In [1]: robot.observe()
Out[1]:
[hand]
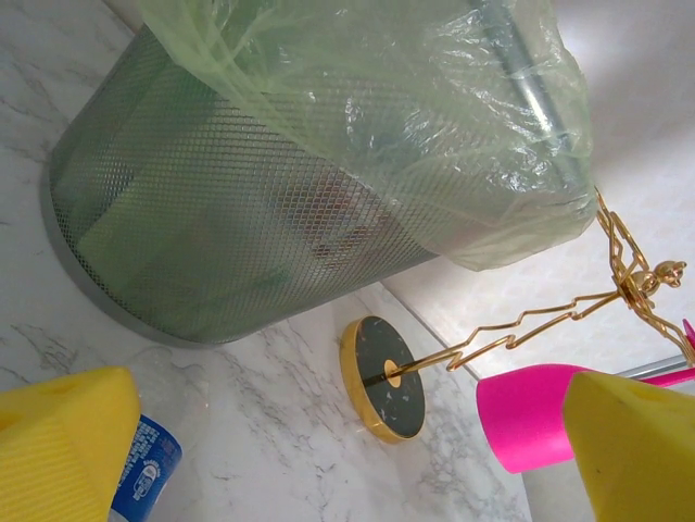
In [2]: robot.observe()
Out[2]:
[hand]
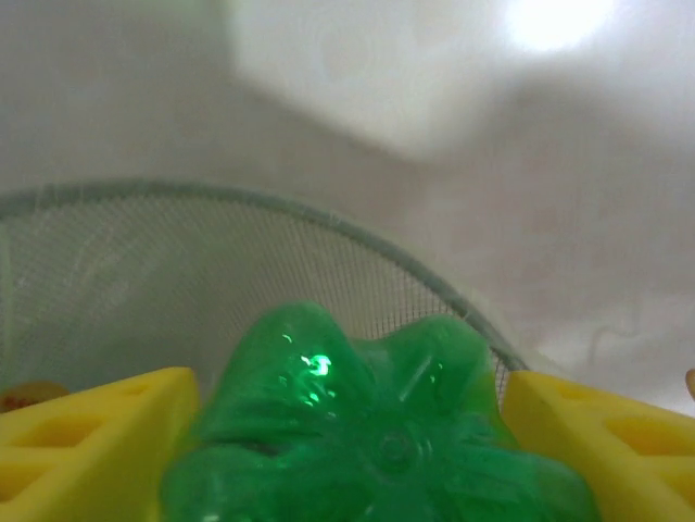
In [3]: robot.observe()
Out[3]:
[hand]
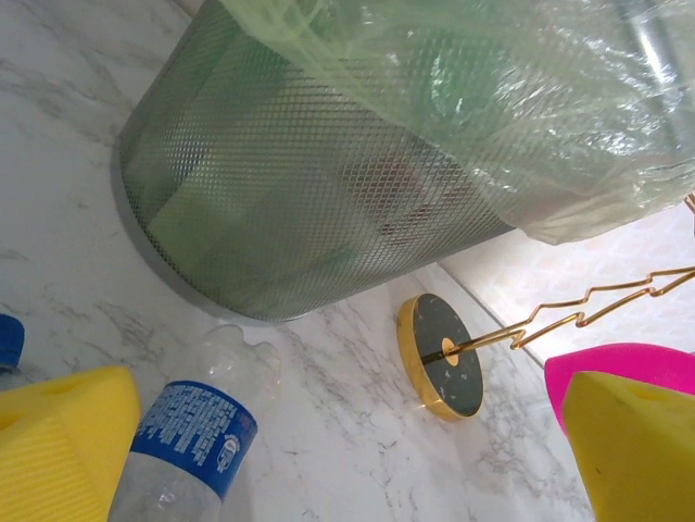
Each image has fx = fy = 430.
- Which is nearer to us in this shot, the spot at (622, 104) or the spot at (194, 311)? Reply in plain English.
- The spot at (622, 104) is the nearer one.
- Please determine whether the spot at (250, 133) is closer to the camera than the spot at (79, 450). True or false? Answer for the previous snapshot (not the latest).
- false
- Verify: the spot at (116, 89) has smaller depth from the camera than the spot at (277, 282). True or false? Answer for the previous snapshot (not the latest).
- false
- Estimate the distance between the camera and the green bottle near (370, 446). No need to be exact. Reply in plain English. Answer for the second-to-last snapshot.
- Roughly 7 cm from the viewpoint.
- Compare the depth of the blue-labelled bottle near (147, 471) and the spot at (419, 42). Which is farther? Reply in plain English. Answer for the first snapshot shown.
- The blue-labelled bottle near (147, 471), I'd say.
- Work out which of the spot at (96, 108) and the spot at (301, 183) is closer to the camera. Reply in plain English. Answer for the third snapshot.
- The spot at (301, 183) is nearer.
